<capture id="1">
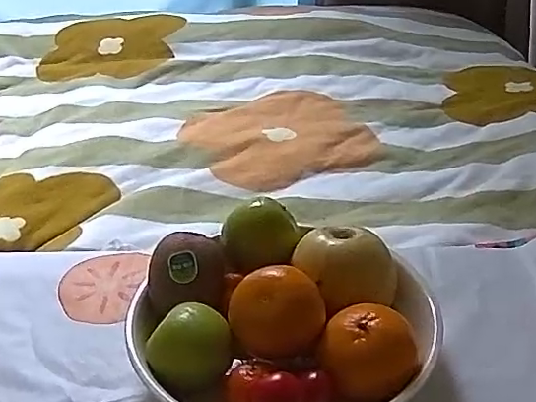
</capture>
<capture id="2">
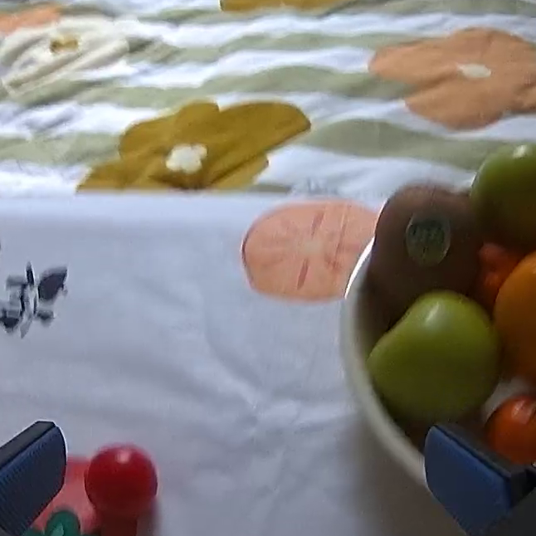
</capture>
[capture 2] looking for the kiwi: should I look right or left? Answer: right
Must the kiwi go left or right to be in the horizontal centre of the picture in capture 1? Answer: right
